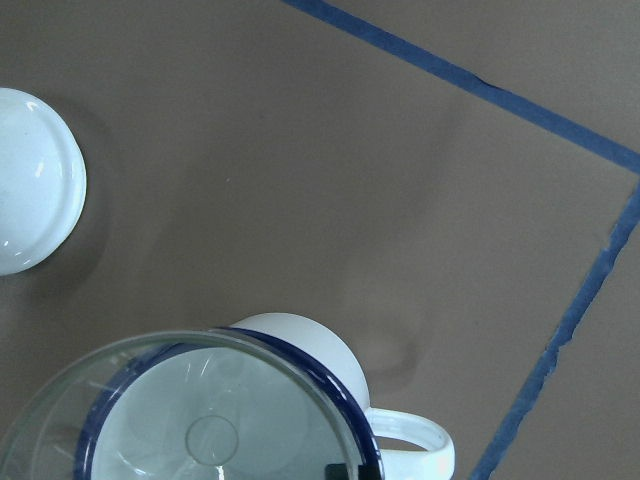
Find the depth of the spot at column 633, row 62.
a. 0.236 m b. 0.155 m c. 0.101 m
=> a
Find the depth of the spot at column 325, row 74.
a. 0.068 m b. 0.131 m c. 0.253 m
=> c
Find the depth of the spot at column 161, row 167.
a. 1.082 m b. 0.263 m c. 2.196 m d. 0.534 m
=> b
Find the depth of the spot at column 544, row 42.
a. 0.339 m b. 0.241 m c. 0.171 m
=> b
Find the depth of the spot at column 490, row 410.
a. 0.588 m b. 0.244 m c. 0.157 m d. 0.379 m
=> b
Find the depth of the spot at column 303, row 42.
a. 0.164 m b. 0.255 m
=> b
